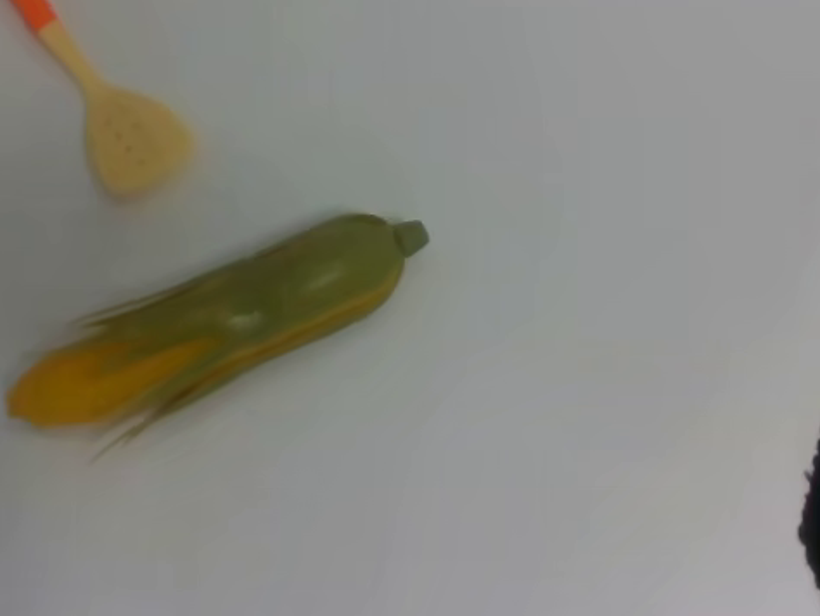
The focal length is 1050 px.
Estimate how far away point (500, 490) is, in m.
0.482
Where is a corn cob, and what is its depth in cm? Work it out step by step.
Location: (218, 320)
Endpoints: (24, 421), (416, 221)
Size in pixels = √((416 − 24)² + (421 − 221)²) = 440 px
True size ≈ 19.8 cm
Depth = focal length × true size / size in pixels = 1050 × 19.8 / 440 = 47.2 cm
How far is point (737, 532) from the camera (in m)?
0.478
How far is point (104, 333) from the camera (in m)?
0.471
